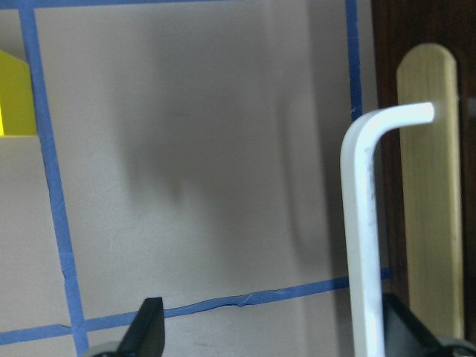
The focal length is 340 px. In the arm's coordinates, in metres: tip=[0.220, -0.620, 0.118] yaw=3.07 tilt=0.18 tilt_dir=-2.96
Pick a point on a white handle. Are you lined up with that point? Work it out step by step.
White handle: at (367, 129)
Spot straight below the gripper: (230, 241)
Gap right in the picture ≈ 0.040 m
Gap up in the picture ≈ 0.078 m
Picture right, in the arm's axes = (cos(yaw), sin(yaw)) = (cos(3.07), sin(3.07)) = (-0.997, 0.072)
Picture up, in the arm's axes = (-sin(yaw), cos(yaw)) = (-0.072, -0.997)
Move = gap right * picture right + gap up * picture up = 0.040 * (-0.997, 0.072) + 0.078 * (-0.072, -0.997) = (-0.045, -0.075) m
Goal = tip + move = (0.220, -0.620) + (-0.045, -0.075) = (0.175, -0.695) m
Length of the move = sqrt((-0.045)^2 + (-0.075)^2) = 0.087 m
Lined up (within 0.02 m)? 0.087 >= 0.02, so no
